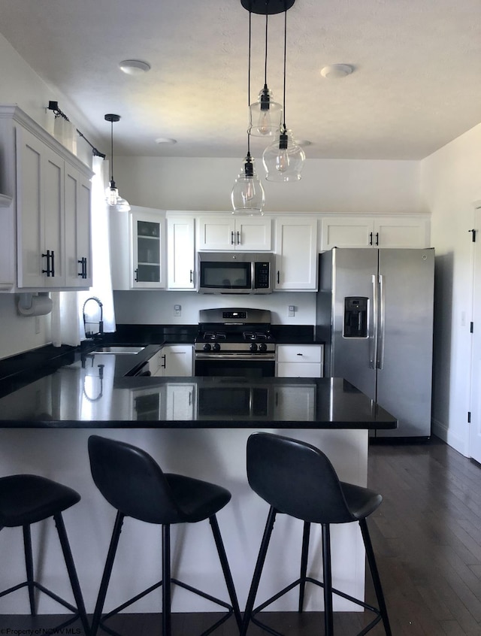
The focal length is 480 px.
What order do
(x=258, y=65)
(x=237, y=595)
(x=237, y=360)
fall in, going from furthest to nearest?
(x=237, y=360) → (x=258, y=65) → (x=237, y=595)

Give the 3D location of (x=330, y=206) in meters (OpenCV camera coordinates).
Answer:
(0.96, -1.20, 5.16)

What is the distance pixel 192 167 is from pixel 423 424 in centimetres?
346

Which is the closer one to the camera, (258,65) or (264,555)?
(264,555)

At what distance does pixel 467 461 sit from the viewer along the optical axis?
4008 mm

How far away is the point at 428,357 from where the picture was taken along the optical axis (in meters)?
4.44

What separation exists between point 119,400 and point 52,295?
1.54m

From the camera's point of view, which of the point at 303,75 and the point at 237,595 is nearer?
the point at 237,595

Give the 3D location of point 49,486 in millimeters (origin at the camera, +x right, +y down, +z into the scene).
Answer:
(-734, 644, 1846)

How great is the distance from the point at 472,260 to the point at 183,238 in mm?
2645

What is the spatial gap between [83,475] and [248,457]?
777mm

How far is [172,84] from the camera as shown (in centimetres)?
323

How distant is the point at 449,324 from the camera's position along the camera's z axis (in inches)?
176

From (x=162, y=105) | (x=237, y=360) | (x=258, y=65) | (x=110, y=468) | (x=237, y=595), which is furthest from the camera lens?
(x=237, y=360)

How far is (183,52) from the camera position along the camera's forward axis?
2.78 meters

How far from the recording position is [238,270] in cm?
478

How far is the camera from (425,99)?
3438 mm

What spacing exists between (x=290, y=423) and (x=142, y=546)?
89cm

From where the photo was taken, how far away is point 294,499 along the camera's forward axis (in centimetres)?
165

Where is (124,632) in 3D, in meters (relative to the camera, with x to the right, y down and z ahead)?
(-0.48, 1.30, 1.99)

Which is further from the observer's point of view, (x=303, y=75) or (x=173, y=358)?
(x=173, y=358)

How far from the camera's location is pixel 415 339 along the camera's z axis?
4.42 meters

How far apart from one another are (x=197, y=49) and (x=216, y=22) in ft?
1.02
